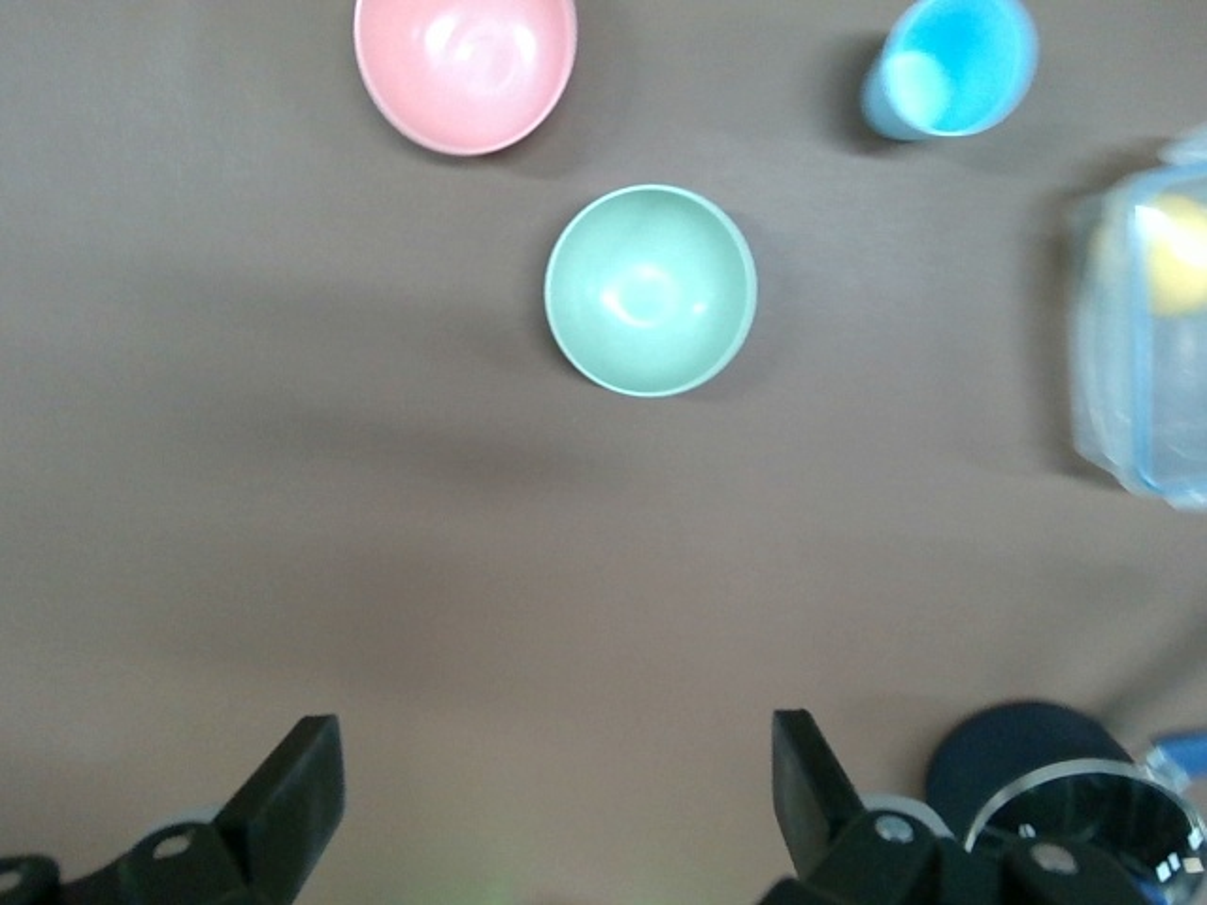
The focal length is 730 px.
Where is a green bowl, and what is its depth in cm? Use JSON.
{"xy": [651, 283], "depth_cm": 51.5}
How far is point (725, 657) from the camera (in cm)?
58.5
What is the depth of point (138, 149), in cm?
50.1
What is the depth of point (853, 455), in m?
0.54
